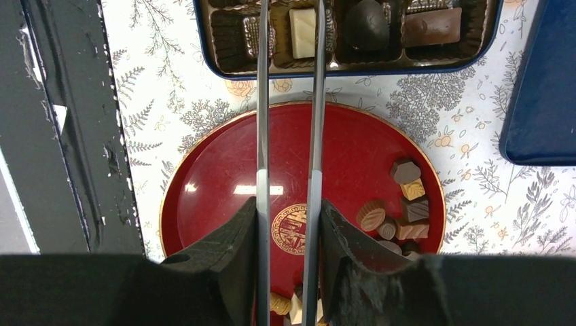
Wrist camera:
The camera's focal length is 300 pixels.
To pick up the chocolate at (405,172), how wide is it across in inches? 1.1
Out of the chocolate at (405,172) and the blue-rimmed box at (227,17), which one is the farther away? chocolate
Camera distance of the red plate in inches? 12.2
